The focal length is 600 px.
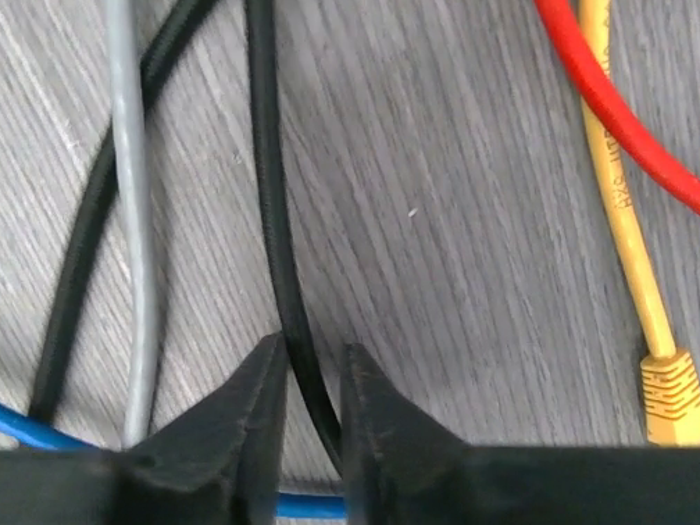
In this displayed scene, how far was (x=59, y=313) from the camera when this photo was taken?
0.141 metres

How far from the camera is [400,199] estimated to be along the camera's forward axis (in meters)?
0.141

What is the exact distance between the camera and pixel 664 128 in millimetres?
140

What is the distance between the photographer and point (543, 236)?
146 mm

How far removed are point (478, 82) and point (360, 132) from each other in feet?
0.092

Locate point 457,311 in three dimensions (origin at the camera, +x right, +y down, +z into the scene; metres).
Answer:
(0.027, 0.012, 0.151)

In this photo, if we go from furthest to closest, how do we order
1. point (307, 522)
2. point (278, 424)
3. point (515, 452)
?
1. point (307, 522)
2. point (278, 424)
3. point (515, 452)

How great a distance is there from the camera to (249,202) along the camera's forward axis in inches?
5.48

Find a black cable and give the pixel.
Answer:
[267,184]

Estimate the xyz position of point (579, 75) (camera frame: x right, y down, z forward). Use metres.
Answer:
(0.047, -0.038, 0.125)

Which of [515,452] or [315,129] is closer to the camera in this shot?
[515,452]

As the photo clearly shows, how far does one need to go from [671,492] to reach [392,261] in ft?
0.373

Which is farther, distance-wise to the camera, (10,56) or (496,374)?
(496,374)

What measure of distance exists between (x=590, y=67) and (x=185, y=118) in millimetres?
86

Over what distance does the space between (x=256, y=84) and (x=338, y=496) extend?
109 mm

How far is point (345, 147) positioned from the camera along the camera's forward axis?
0.137m

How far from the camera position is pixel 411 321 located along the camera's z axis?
15.1 centimetres

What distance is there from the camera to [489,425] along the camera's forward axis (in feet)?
0.529
